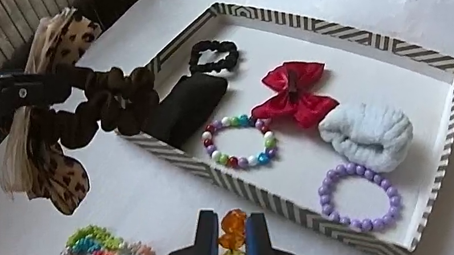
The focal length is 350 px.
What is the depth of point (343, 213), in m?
0.27
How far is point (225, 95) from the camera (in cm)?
39.0
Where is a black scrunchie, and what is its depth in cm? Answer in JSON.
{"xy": [213, 56], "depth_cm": 44.0}
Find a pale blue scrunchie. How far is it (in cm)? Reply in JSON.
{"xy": [367, 135], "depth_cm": 27.7}
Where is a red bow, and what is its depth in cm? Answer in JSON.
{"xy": [292, 93], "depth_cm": 33.8}
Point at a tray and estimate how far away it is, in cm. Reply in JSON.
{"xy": [446, 135], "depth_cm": 27.6}
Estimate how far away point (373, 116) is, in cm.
28.1
